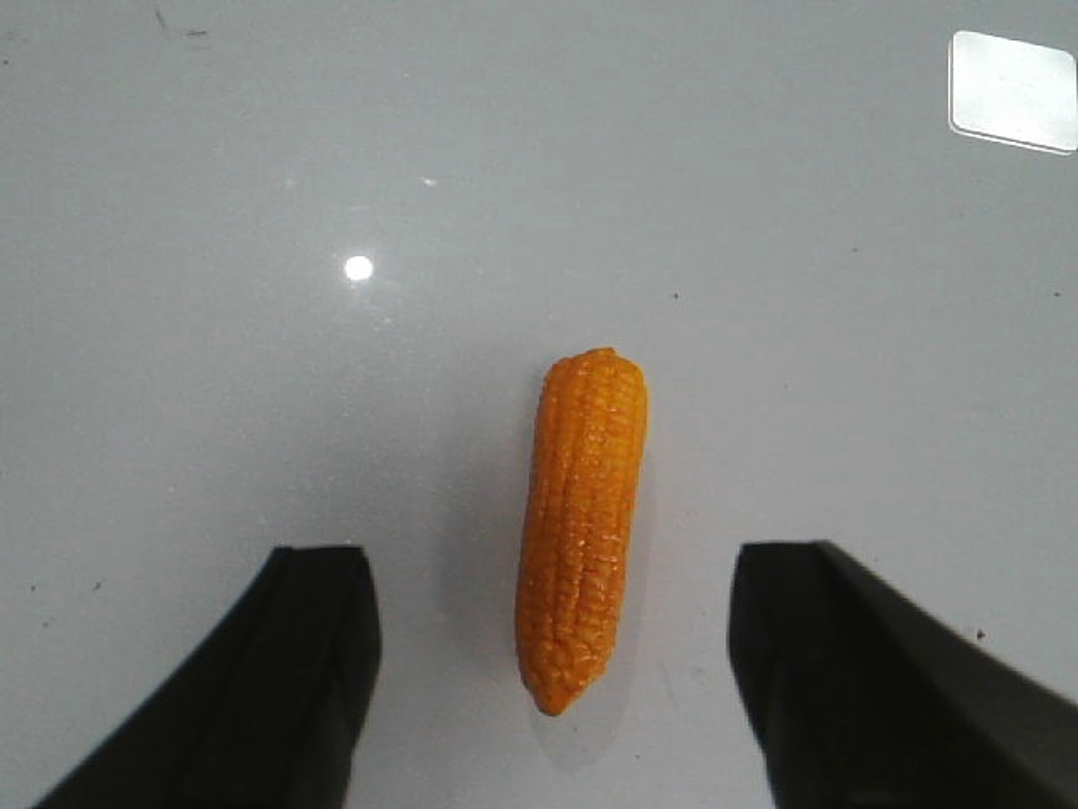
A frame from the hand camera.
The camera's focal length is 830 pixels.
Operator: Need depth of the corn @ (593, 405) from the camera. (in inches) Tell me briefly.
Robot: Measured from the camera, the corn @ (593, 405) is 12 inches away.
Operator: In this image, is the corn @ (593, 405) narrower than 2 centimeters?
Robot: no
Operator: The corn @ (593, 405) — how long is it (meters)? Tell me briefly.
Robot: From one end to the other, the corn @ (593, 405) is roughly 0.13 meters.
